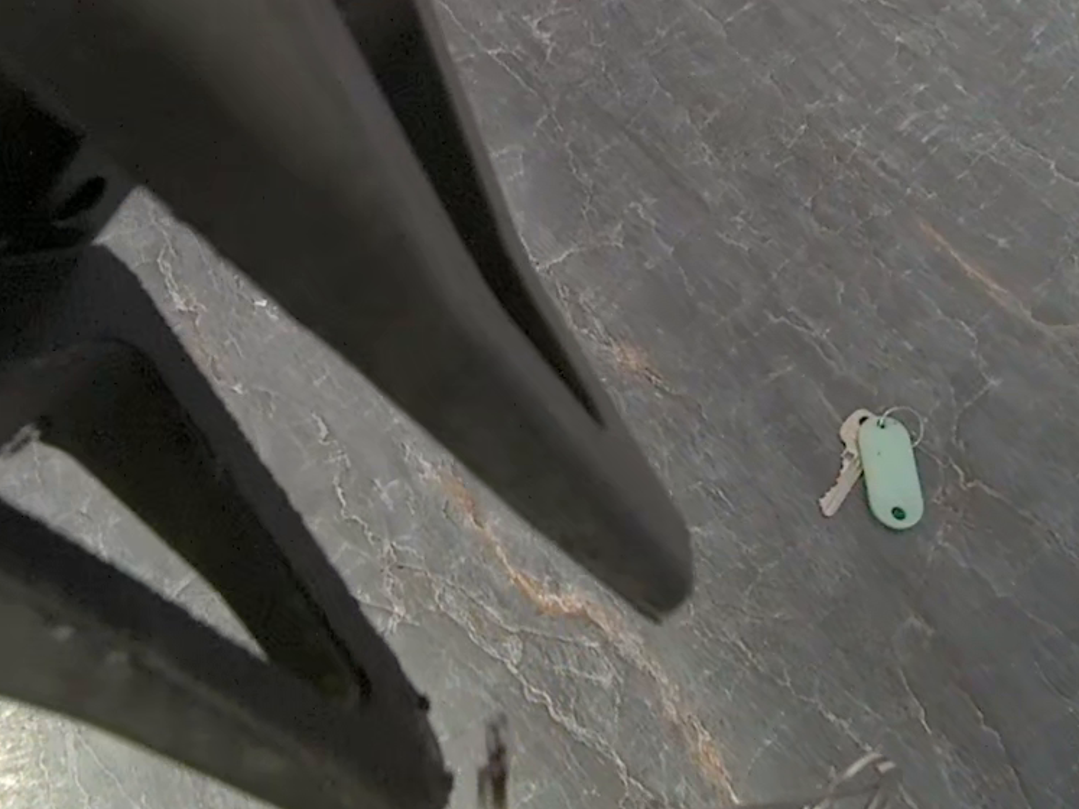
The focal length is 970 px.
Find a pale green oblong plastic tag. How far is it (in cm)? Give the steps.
Pixel: (886, 439)
Edge pixels: (880, 418), (899, 529)
Span in pixels = sqrt((899 - 880)^2 + (529 - 418)^2) = 113 px
Real span: about 4.6 cm
Depth = focal length * real span / span in pixels = 970 * 4.6 / 113 = 39.5 cm
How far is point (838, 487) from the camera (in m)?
0.415
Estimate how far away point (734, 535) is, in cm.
40.5
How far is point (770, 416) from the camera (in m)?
0.432
